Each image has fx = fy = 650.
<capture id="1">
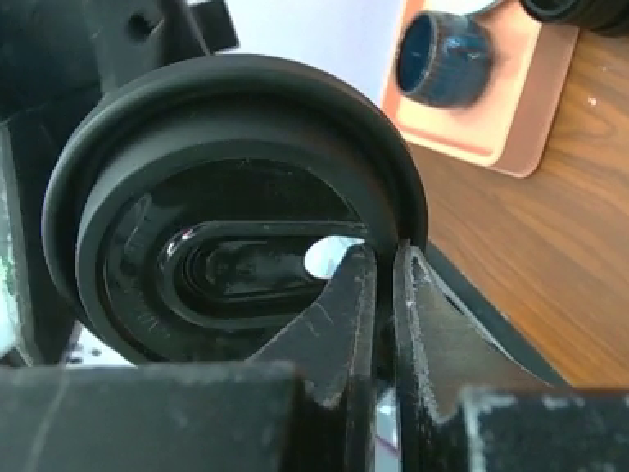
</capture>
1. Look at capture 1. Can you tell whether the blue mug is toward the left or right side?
Right
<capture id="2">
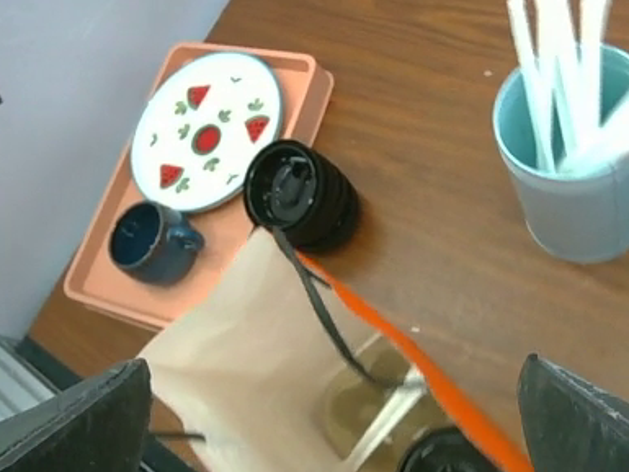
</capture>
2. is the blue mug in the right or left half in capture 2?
Left
